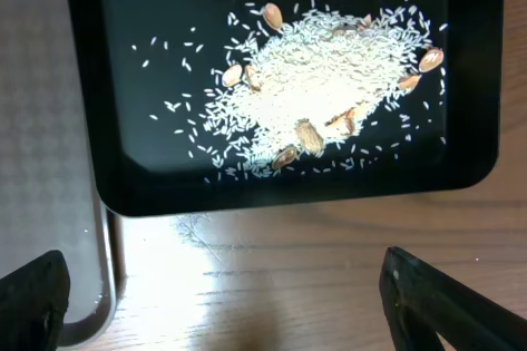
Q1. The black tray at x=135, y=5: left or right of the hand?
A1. My answer: left.

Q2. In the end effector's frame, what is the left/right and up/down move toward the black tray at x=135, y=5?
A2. It's 61 mm to the left and 57 mm up.

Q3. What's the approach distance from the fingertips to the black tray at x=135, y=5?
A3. Close to 209 mm.

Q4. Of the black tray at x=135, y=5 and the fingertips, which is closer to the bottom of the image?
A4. The fingertips are closer to the bottom edge than the black tray at x=135, y=5.

